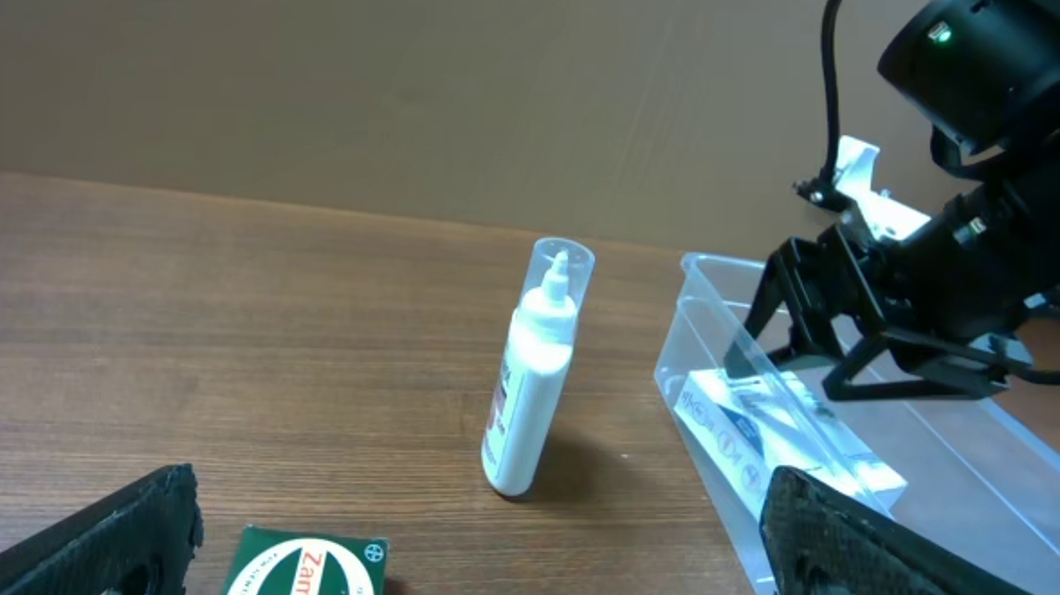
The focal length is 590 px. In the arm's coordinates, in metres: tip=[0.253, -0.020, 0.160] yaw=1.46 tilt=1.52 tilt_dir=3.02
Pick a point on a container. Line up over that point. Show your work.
Container: at (977, 467)
Going straight down, the gripper lands: below the image
Gap right in the image ≈ 0.272 m
Gap up in the image ≈ 0.150 m
Image right, in the arm's axes = (cos(yaw), sin(yaw)) = (cos(1.46), sin(1.46)) = (0.111, 0.994)
Image up, in the arm's axes = (-sin(yaw), cos(yaw)) = (-0.994, 0.111)
Move = gap right × image right + gap up × image up = 0.272 × (0.111, 0.994) + 0.150 × (-0.994, 0.111) = (-0.119, 0.287) m
Target = tip + move = (0.253, -0.020) + (-0.119, 0.287) = (0.134, 0.267) m
Distance to move = √((-0.119)² + 0.287²) = 0.311 m
Already lined up (within 0.02 m)? 0.311 ≥ 0.02, so no
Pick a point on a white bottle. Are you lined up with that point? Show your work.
White bottle: at (545, 320)
Going straight down, the gripper lands: below the image
Gap right in the image ≈ 0.038 m
Gap up in the image ≈ 0.167 m
Image right, in the arm's axes = (cos(yaw), sin(yaw)) = (cos(1.46), sin(1.46)) = (0.111, 0.994)
Image up, in the arm's axes = (-sin(yaw), cos(yaw)) = (-0.994, 0.111)
Move = gap right × image right + gap up × image up = 0.038 × (0.111, 0.994) + 0.167 × (-0.994, 0.111) = (-0.162, 0.056) m
Target = tip + move = (0.253, -0.020) + (-0.162, 0.056) = (0.091, 0.036) m
Distance to move = √((-0.162)² + 0.056²) = 0.171 m
Lined up (within 0.02 m)? 0.171 ≥ 0.02, so no
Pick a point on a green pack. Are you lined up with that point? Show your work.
Green pack: at (300, 572)
Going straight down, the gripper lands: below the image
Gap right in the image ≈ -0.054 m
Gap up in the image ≈ 0.079 m
Image right, in the arm's axes = (cos(yaw), sin(yaw)) = (cos(1.46), sin(1.46)) = (0.111, 0.994)
Image up, in the arm's axes = (-sin(yaw), cos(yaw)) = (-0.994, 0.111)
Move = gap right × image right + gap up × image up = -0.054 × (0.111, 0.994) + 0.079 × (-0.994, 0.111) = (-0.085, -0.045) m
Target = tip + move = (0.253, -0.020) + (-0.085, -0.045) = (0.168, -0.065) m
Distance to move = √((-0.085)² + (-0.045)²) = 0.096 m
Lined up (within 0.02 m)? 0.096 ≥ 0.02, so no
